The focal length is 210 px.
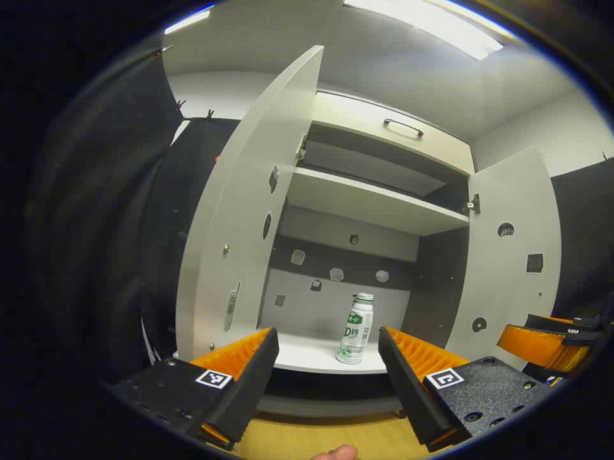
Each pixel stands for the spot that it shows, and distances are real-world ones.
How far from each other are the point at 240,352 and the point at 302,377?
1.912 ft

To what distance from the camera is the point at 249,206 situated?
0.647ft

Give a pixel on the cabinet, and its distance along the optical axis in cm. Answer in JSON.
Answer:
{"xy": [370, 204], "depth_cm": 49.6}

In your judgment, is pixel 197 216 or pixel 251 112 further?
pixel 251 112

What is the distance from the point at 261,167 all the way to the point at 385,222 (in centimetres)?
50.9

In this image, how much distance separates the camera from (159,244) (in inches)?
28.46

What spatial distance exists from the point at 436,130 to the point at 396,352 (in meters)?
0.66

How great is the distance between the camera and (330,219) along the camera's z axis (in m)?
0.66

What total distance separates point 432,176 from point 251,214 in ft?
1.86

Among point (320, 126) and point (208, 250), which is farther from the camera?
point (320, 126)

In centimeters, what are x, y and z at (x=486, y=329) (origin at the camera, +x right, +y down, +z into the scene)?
(35.8, 23.4, 24.5)

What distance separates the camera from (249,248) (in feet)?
0.76

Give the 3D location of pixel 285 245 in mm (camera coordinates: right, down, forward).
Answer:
(-67, 55, 632)

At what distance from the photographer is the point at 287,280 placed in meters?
0.61

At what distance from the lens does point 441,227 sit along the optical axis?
50.7cm

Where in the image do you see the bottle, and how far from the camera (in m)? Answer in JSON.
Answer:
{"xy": [355, 329], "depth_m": 0.378}

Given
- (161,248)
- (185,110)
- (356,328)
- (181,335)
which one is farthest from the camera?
(185,110)

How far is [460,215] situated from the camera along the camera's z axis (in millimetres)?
418

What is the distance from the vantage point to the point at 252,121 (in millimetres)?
149
